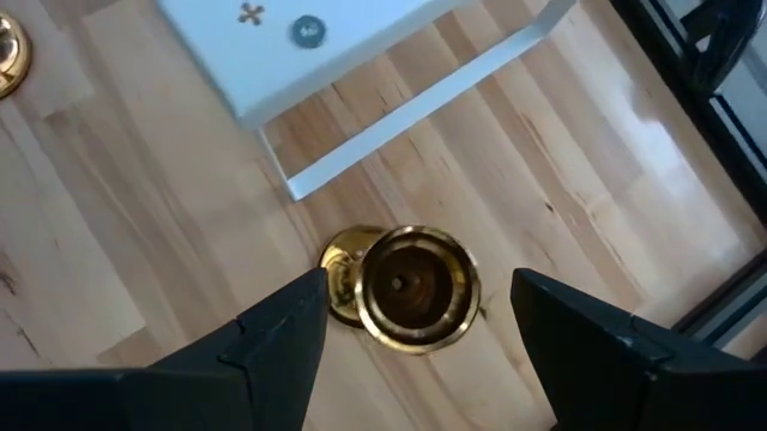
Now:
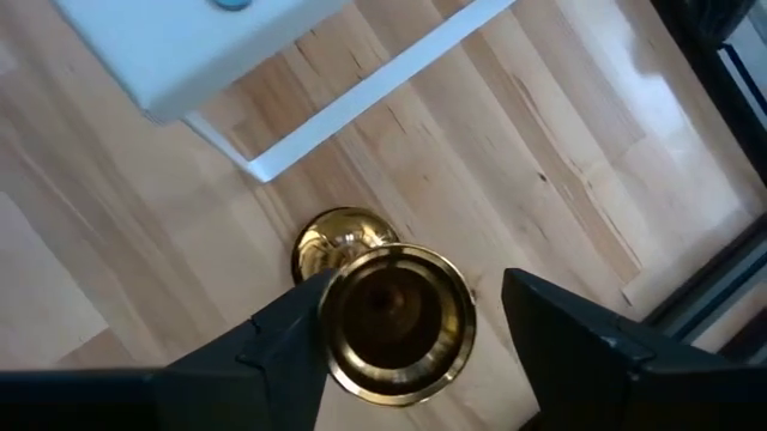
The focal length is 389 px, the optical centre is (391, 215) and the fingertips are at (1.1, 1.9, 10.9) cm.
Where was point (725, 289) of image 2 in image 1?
[726, 320]
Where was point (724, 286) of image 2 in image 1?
[725, 318]
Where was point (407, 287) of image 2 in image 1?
[423, 271]
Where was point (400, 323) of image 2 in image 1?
[422, 299]
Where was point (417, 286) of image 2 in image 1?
[432, 268]
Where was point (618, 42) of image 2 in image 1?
[618, 88]
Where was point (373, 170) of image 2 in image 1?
[393, 194]
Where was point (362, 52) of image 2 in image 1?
[389, 91]
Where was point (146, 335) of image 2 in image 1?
[180, 336]
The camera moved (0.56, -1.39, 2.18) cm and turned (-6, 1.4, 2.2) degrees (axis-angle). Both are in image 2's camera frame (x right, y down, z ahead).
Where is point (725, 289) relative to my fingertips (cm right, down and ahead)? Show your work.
Same point in image 1: (726, 320)
Lens distortion: small
Corrected for the turn = (726, 320) rotated by (6, -1.4, -2.2) degrees = (706, 264)
Disparity in y = 264 − 289 = -25 px
Pixels from centre = 264 − 215 = 49 px
Depth = (focal length × move down − pixels from centre × move ahead) / disparity = (389 × (-1.39) − 49 × 2.18) / (-25) = (-540.71 − 106.82) / (-25) = -647.53 / (-25) = 25.9 cm
Right of the camera ≈ 22.6 cm
Down from the camera ≈ 5.0 cm
From the fingertips = (right, down, depth) − fingertips = (22.6, 5.0, 25.9) − (1.1, 1.9, 10.9) = (21.5, 3.1, 15.0) cm
Would closing now pinch that exact spot? no
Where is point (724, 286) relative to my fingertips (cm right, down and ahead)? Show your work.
Same point in image 1: (725, 318)
Lens distortion: small
Corrected for the turn = (725, 318) rotated by (6, -1.4, -2.2) degrees = (705, 262)
Disparity in y = 262 − 286 = -24 px
Pixels from centre = 262 − 215 = 47 px
Depth = (focal length × move down − pixels from centre × move ahead) / disparity = (389 × (-1.39) − 47 × 2.18) / (-24) = (-540.71 − 102.46) / (-24) = -643.17 / (-24) = 26.8 cm
Right of the camera ≈ 23.3 cm
Down from the camera ≈ 5.0 cm
From the fingertips = (right, down, depth) − fingertips = (23.3, 5.0, 26.8) − (1.1, 1.9, 10.9) = (22.2, 3.1, 15.9) cm
Would closing now pinch that exact spot? no
